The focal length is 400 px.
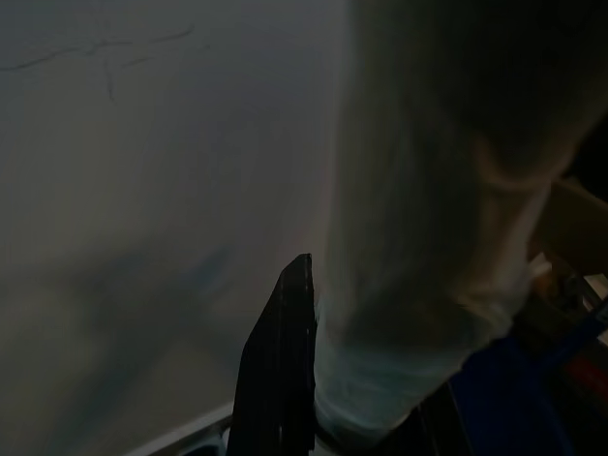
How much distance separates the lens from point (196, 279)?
0.346 meters

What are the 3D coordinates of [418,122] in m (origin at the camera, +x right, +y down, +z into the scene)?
(0.014, -0.013, 0.047)

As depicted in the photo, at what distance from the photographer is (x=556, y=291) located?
879mm

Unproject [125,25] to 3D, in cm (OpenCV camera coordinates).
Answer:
(-8.6, -9.7, 19.0)

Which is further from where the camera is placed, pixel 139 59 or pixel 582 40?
pixel 139 59

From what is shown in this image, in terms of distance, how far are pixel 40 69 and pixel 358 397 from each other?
0.206m

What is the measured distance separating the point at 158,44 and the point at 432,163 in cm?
19.9

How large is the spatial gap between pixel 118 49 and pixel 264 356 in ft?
0.618

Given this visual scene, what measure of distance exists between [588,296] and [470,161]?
3.301ft

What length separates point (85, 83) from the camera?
19.8cm

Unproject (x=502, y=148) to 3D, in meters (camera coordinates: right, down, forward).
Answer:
(0.023, -0.009, 0.045)

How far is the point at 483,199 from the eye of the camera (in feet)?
0.159

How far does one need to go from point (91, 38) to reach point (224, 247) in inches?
7.31

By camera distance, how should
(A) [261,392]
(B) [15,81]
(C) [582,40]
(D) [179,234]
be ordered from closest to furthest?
(C) [582,40] → (A) [261,392] → (B) [15,81] → (D) [179,234]

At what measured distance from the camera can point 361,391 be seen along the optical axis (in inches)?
2.38

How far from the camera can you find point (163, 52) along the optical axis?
0.680ft

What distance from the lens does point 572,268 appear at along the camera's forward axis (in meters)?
0.931

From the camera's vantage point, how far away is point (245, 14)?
214 mm

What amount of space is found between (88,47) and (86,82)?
0.68 inches

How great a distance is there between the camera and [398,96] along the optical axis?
0.047 meters

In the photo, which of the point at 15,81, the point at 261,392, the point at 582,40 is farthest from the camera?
the point at 15,81

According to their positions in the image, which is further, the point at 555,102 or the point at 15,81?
the point at 15,81

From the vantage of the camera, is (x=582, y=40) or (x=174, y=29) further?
(x=174, y=29)
